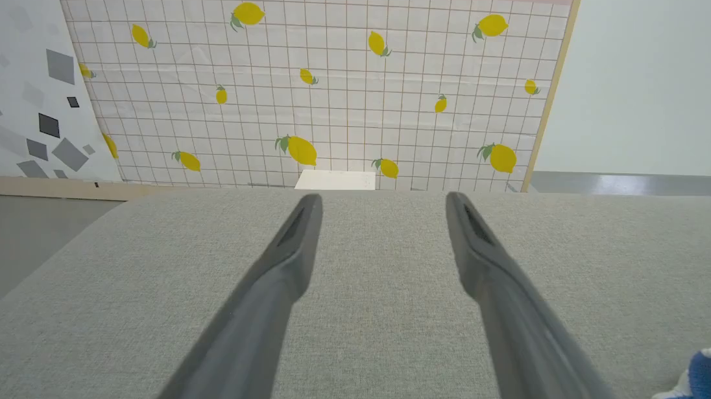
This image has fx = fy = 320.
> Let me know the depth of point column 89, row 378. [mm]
216 millimeters
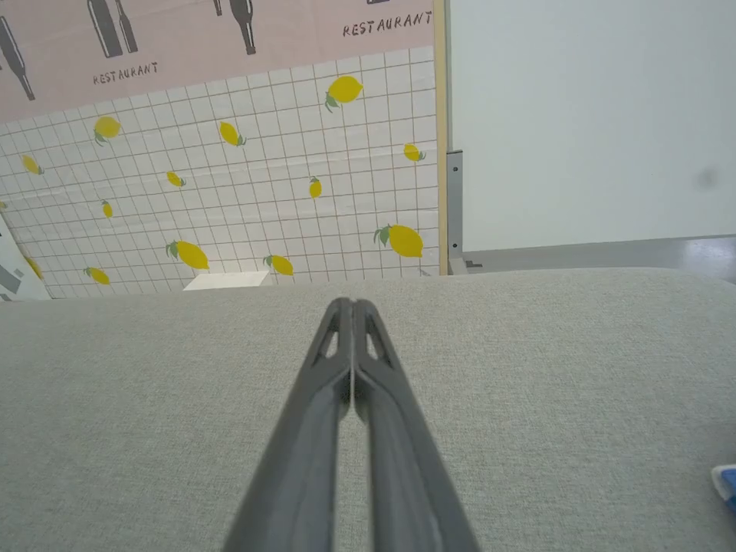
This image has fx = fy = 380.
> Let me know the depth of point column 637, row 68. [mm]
880 millimeters
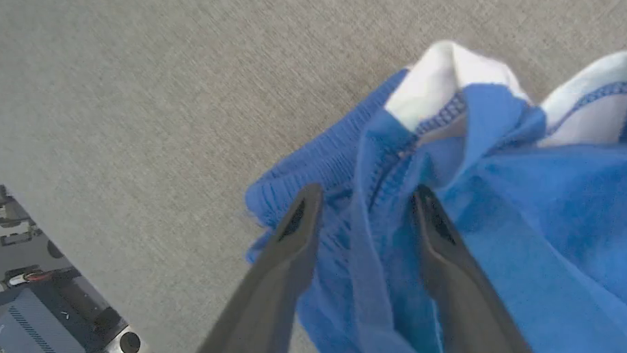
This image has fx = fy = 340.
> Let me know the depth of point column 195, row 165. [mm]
165 millimeters
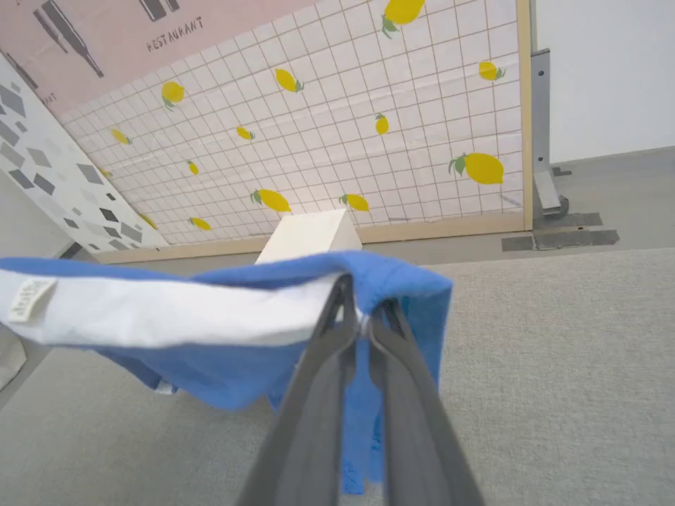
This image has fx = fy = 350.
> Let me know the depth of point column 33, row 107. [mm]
1038 millimeters
